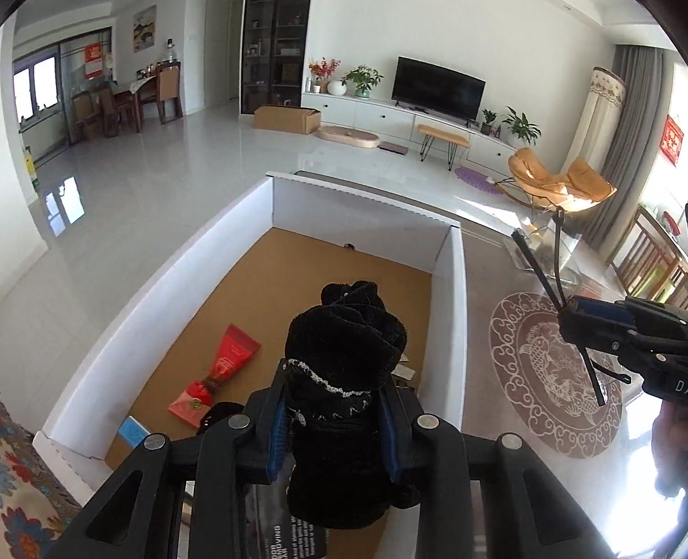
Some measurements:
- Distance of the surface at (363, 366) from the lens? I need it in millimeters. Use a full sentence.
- Relative to the camera, the surface at (363, 366) sits at a depth of 95 mm.
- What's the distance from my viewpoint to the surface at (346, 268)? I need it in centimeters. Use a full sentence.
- The distance from the camera to the surface at (346, 268) is 44.4 cm.
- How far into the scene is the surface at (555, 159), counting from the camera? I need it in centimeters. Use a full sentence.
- The z-distance from the camera to the surface at (555, 159) is 221.1 cm.
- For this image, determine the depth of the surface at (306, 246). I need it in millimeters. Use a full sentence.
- Relative to the camera, the surface at (306, 246) sits at a depth of 467 mm.
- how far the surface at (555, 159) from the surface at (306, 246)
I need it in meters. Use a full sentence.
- The real-world distance between the surface at (555, 159) and the surface at (306, 246) is approximately 3.161 m.
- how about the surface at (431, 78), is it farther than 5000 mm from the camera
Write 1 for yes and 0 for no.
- 0
